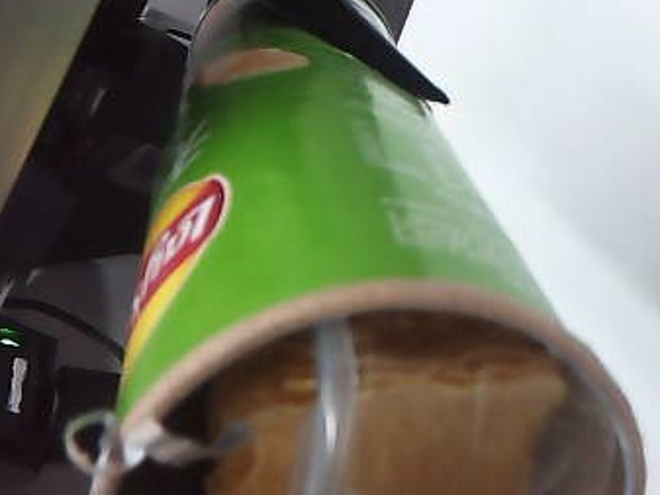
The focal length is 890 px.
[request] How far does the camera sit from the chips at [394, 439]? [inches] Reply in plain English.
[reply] The chips at [394, 439] have a depth from the camera of 4.6in.
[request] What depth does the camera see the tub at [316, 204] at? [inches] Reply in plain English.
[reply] The camera is separated from the tub at [316, 204] by 5.1in.
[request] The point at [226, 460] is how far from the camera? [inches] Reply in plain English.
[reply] The photo places the point at [226, 460] at a depth of 4.6in.
